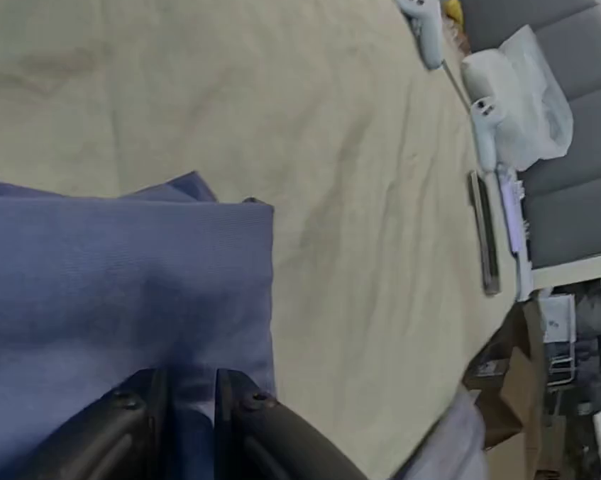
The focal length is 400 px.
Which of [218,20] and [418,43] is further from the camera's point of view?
[418,43]

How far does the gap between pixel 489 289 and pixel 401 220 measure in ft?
0.842

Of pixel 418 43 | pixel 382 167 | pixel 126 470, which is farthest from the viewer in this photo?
pixel 418 43

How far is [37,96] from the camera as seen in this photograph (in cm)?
11.6

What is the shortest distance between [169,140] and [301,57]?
0.460 ft

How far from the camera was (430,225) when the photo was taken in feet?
1.213

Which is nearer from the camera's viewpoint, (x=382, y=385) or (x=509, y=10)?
(x=382, y=385)

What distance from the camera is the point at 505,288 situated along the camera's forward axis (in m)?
0.594

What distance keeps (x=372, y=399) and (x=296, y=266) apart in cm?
10.6

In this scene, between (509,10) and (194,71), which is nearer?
(194,71)

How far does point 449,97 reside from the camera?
0.561 m

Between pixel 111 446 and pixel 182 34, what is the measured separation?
18.4 centimetres

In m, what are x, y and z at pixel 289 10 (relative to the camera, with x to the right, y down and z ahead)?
(-0.001, -0.166, 0.264)

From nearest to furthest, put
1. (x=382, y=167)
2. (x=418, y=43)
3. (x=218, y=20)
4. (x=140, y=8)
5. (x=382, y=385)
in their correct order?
(x=140, y=8)
(x=218, y=20)
(x=382, y=385)
(x=382, y=167)
(x=418, y=43)

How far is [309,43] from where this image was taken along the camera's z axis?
272mm

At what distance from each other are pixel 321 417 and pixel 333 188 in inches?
5.26

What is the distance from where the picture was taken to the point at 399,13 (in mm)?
490

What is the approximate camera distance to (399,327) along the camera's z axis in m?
0.286

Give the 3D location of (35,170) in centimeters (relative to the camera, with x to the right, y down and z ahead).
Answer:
(-8.8, -2.3, 11.3)

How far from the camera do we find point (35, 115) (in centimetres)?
11.5

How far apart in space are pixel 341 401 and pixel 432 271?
0.173m

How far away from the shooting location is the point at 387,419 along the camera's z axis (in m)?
0.254

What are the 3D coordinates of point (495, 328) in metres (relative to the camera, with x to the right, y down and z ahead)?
(0.273, 0.122, 0.517)
